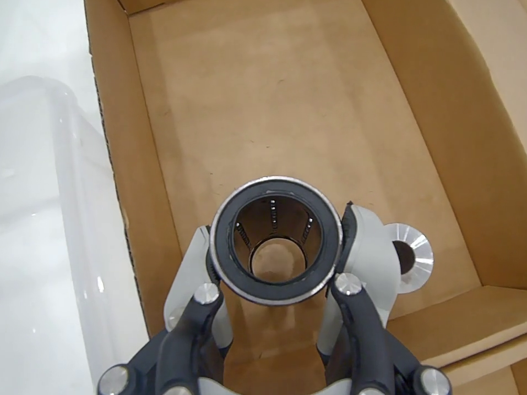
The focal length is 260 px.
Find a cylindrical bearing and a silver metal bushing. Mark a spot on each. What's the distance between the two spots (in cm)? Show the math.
Cylindrical bearing: at (225, 263), depth ~ 10.3 cm
Silver metal bushing: at (413, 258), depth ~ 13.7 cm
Difference across the image ~ 9.1 cm
Depth difference = 13.7 - 10.3 = 3.4 cm
Total distance = sqrt(difference across the image**2 + depth difference**2) = sqrt(9.1**2 + 3.4**2) = 9.7 cm
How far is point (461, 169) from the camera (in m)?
0.173
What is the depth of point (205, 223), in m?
0.189
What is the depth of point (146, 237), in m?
0.142
